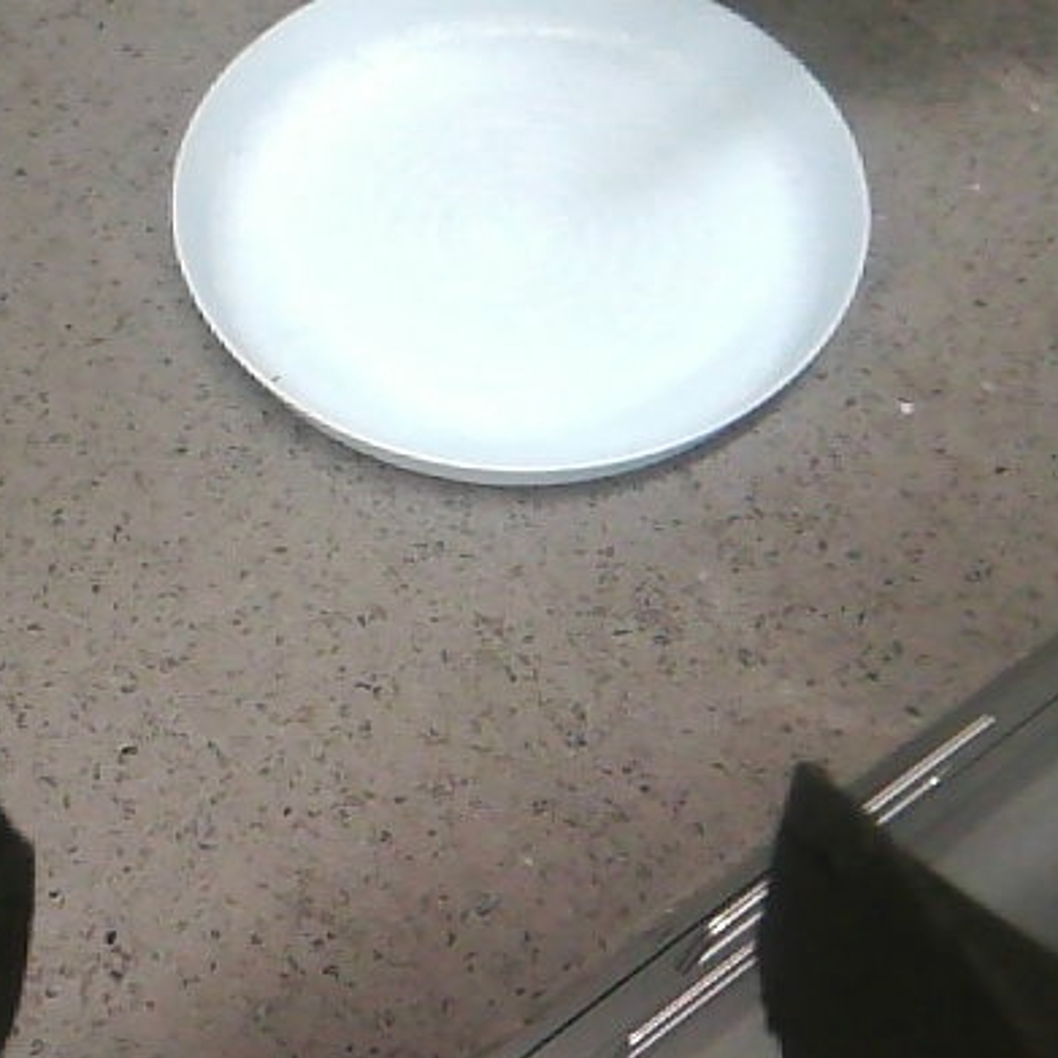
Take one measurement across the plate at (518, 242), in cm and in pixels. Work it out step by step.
Real size: about 18.0 cm
Edges: (177, 242), (867, 242)
Apparent size = 867 - 177 = 690 px
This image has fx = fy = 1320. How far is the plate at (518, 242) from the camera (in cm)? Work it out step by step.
Depth = focal length * real size / apparent size = 1320 * 18.0 / 690 = 34.4 cm
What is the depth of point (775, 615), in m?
0.314
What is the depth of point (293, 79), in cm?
38.5
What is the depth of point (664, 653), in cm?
30.9
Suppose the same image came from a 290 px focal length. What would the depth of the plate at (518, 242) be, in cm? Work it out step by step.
Depth = focal length * real size / apparent size = 290 * 18.0 / 690 = 7.6 cm
